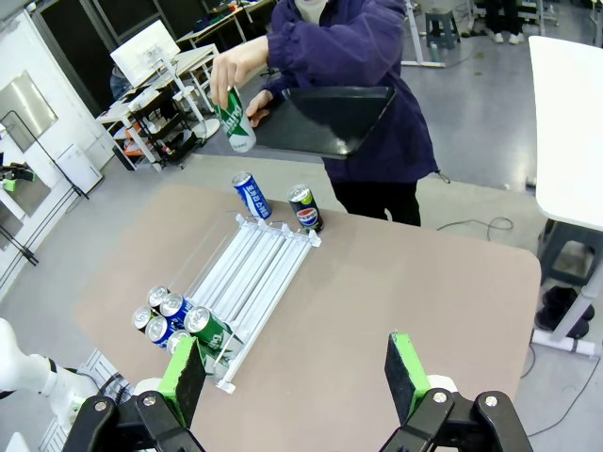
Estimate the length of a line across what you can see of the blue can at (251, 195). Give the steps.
Actual size ≈ 13.2 cm
Edges: (238, 173), (265, 217)
Size in the image = √((265 − 238)² + (217 − 173)²) = 52 px
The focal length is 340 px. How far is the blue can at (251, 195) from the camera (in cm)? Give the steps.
Distance from the camera = focal length × actual size ÷ size in the image = 340 × 13.2 ÷ 52 = 86.3 cm
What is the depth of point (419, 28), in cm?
355.1
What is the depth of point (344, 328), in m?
0.614
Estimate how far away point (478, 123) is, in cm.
218.6
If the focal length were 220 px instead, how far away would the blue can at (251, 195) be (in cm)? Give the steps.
Distance from the camera = focal length × actual size ÷ size in the image = 220 × 13.2 ÷ 52 = 55.8 cm
